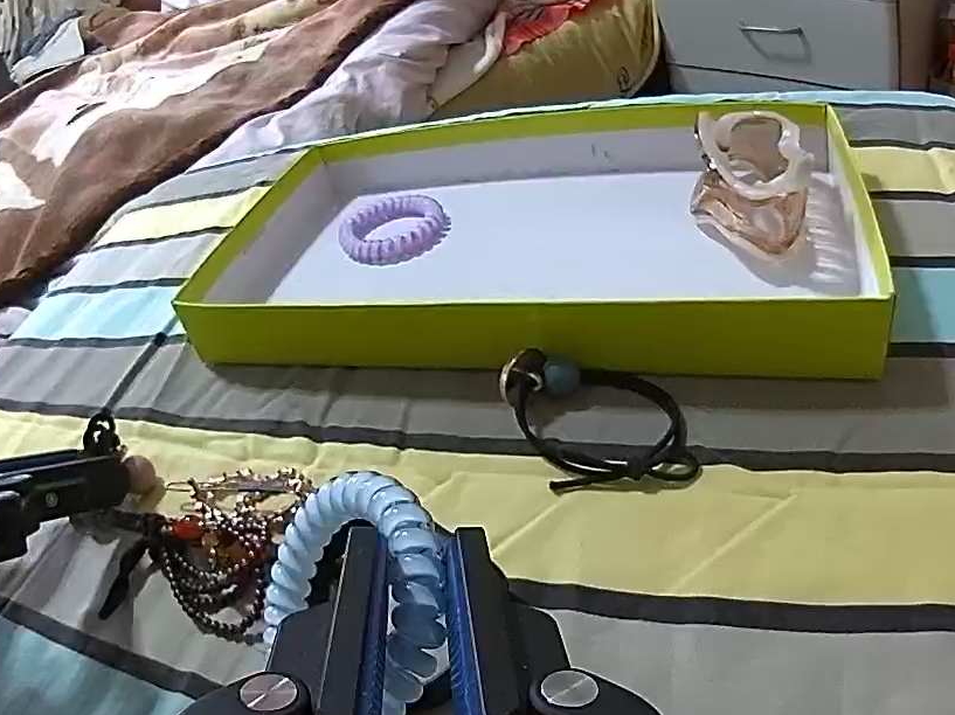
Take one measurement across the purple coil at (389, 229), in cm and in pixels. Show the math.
Real size ≈ 5.5 cm
Endpoints: (339, 240), (448, 218)
Size in pixels = √((448 - 339)² + (240 - 218)²) = 111 px
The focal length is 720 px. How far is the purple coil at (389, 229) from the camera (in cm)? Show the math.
Depth = focal length × real size / size in pixels = 720 × 5.5 / 111 = 35.7 cm
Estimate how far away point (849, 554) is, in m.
0.16
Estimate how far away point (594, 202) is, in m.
0.32
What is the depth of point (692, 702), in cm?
14.9
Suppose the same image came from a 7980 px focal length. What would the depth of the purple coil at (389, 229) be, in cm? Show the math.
Depth = focal length × real size / size in pixels = 7980 × 5.5 / 111 = 395.4 cm
